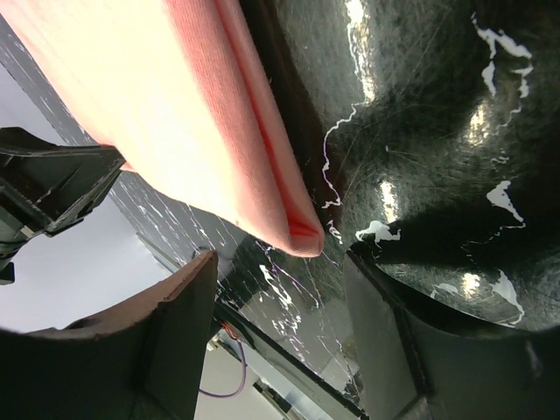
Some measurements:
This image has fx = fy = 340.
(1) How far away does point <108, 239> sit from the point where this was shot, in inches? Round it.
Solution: 29 inches.
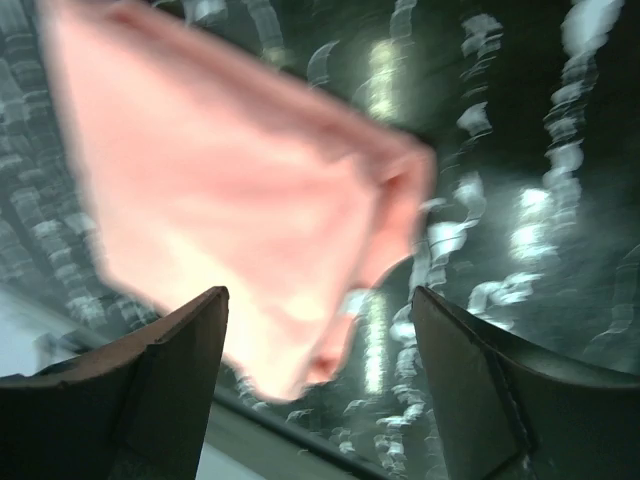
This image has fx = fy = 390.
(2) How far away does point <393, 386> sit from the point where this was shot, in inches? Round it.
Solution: 11 inches.
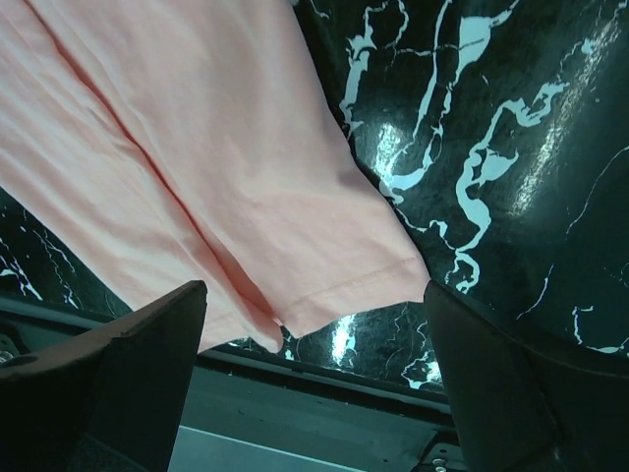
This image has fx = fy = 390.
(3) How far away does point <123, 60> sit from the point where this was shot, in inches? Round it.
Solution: 7 inches.
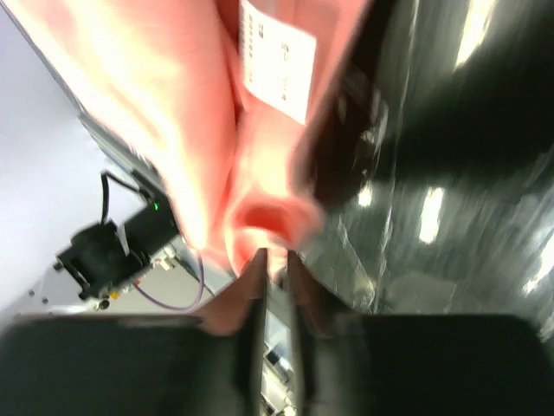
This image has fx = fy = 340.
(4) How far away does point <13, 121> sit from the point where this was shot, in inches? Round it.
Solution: 22 inches.
